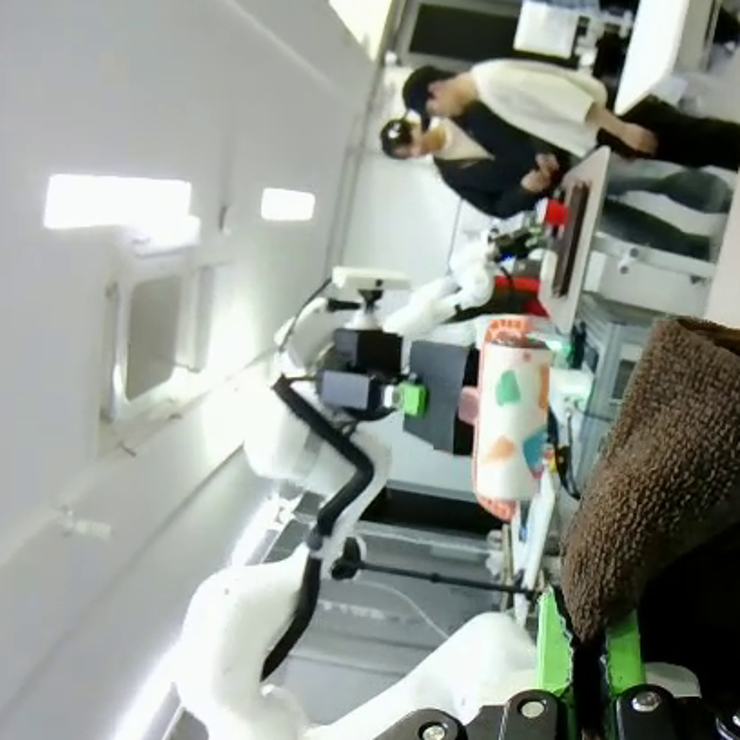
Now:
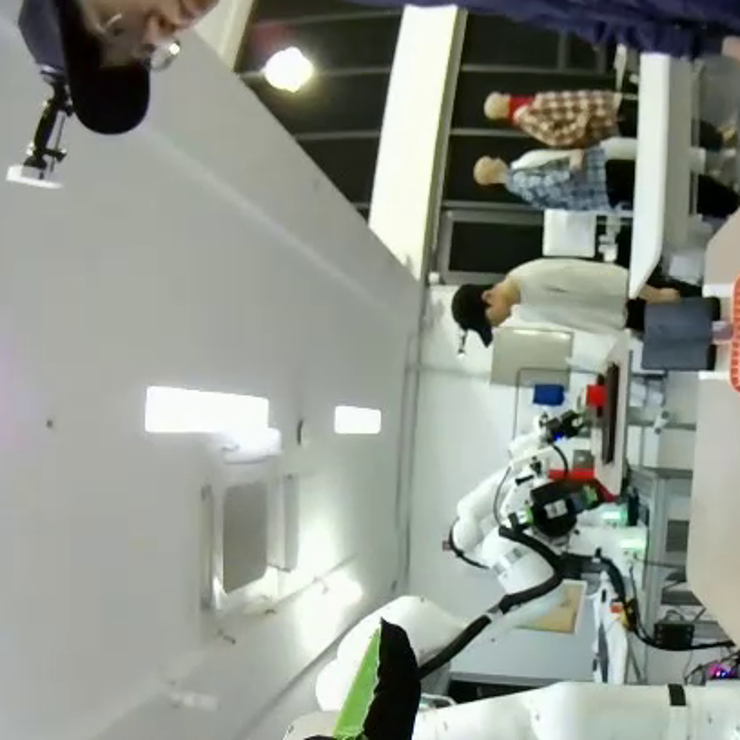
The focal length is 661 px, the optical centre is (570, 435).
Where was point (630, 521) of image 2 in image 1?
[573, 361]
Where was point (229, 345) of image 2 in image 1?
[150, 125]
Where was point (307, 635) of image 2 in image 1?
[212, 442]
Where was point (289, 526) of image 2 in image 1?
[201, 322]
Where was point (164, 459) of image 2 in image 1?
[64, 257]
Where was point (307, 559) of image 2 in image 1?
[218, 357]
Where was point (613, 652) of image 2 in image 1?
[536, 497]
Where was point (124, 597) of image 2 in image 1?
[13, 418]
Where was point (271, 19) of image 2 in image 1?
out of view
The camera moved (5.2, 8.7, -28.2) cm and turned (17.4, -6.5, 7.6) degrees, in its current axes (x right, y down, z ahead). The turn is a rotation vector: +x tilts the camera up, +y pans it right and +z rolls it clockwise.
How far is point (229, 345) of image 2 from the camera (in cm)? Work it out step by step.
Same point in image 1: (150, 125)
Lens distortion: too large to triangulate
Estimated depth ≈ 274.6 cm
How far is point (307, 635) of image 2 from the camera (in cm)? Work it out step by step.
Same point in image 1: (212, 442)
Lens distortion: too large to triangulate
Estimated depth ≈ 365.0 cm
